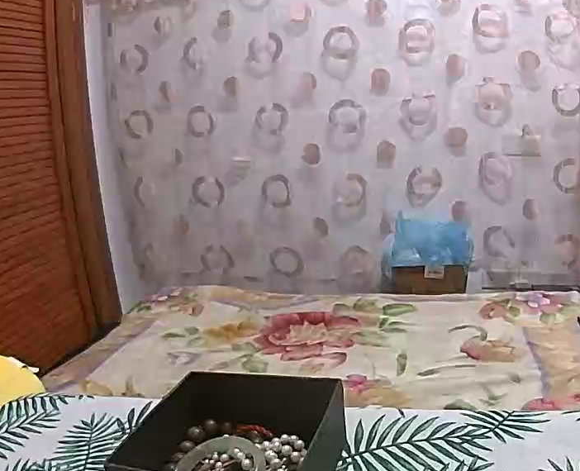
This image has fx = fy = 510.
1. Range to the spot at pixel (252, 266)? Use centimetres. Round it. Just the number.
233
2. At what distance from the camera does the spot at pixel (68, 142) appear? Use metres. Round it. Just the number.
1.38
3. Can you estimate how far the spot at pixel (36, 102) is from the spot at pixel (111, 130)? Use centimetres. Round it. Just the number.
110
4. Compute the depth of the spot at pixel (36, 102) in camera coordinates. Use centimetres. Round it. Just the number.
126
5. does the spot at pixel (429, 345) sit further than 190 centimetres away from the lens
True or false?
false
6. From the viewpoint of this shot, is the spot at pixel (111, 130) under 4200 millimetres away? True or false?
true
